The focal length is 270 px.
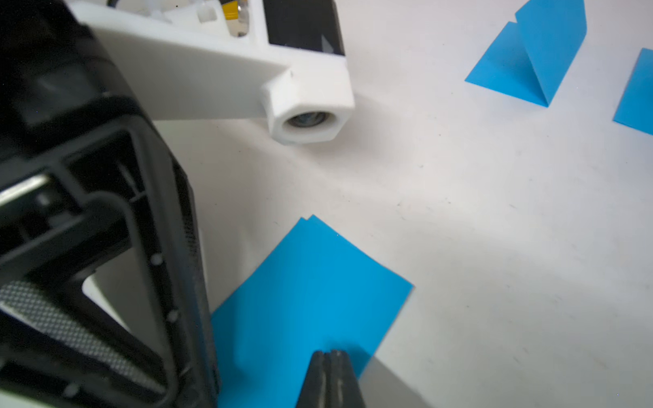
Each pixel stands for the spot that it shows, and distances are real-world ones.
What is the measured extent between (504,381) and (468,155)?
0.109m

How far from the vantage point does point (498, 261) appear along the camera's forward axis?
0.123 metres

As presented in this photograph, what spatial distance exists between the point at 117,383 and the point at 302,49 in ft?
0.364

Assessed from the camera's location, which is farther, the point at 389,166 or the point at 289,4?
the point at 389,166

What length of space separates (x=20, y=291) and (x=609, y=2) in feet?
1.572

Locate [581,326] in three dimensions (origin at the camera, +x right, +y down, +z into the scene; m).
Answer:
(0.101, 0.045, 0.107)

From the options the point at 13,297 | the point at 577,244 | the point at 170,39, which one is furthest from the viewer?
the point at 577,244

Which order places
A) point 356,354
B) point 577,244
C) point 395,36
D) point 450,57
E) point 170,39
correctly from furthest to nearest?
1. point 395,36
2. point 450,57
3. point 577,244
4. point 356,354
5. point 170,39

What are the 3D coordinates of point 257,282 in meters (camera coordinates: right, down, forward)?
(-0.030, 0.032, 0.120)

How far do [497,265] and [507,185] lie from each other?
1.91 inches

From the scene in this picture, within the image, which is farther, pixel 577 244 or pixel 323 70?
pixel 577 244

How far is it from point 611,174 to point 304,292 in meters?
0.176

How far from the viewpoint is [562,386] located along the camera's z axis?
0.096 metres

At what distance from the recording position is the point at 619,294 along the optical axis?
11.4cm

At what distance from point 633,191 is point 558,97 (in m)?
0.080

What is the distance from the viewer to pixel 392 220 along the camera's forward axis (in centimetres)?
13.6

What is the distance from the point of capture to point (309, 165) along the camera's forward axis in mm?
159

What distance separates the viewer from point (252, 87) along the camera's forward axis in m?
0.103

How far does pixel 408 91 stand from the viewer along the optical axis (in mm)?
201

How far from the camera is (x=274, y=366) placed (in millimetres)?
100

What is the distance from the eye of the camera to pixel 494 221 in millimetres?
135

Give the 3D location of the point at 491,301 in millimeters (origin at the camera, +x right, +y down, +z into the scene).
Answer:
(69, 38, 113)

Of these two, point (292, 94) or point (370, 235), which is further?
point (370, 235)
